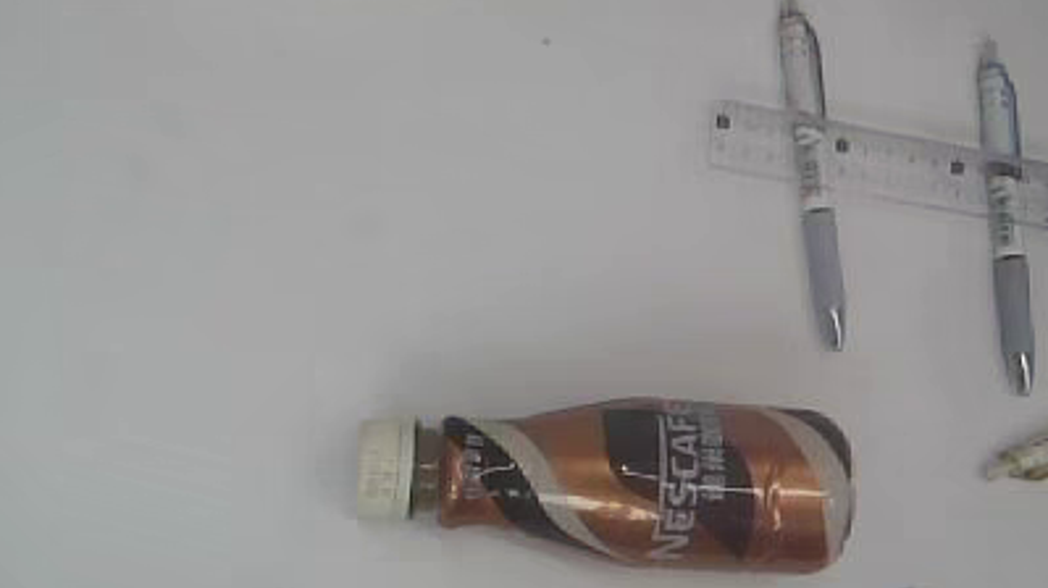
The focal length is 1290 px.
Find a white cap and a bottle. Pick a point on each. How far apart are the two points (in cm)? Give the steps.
White cap: at (384, 439), depth ≈ 41.4 cm
Bottle: at (634, 479), depth ≈ 41.4 cm
Difference across the image ≈ 8.1 cm
Depth difference = 41.4 − 41.4 = 0.0 cm
Total distance = √(difference across the image² + depth difference²) = √(8.1² + 0.0²) = 8.1 cm
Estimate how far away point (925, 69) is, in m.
0.53
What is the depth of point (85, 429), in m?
0.43
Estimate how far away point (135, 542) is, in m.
0.42
